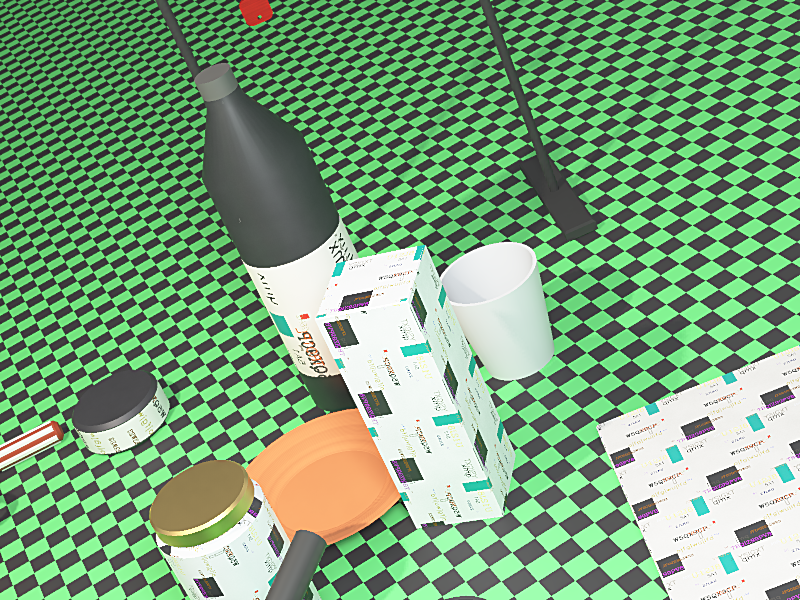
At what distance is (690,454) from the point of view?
3.810 feet

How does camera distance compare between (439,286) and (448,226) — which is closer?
(439,286)

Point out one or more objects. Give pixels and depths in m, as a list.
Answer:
- plate (325, 477): 1.313 m
- jar (220, 533): 1.089 m

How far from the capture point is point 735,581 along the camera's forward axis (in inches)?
41.23

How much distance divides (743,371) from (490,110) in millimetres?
606

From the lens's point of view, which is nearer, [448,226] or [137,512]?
[137,512]

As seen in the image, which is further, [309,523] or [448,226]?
[448,226]

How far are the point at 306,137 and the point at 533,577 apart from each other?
32.82 inches

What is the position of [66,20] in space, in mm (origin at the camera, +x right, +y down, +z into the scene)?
(-513, -430, 2507)

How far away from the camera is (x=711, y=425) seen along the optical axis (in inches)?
46.39

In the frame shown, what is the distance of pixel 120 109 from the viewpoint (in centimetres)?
212.9

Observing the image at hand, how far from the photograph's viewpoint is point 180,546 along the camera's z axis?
1095mm

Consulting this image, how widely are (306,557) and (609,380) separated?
36.1 cm

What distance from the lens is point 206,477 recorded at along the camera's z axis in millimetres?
1127

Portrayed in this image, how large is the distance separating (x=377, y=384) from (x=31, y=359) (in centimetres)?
63.0

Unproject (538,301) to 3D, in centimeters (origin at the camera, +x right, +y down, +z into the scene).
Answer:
(11.1, 0.1, 130.4)

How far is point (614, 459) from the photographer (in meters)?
1.187

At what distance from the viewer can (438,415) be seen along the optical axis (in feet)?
3.782
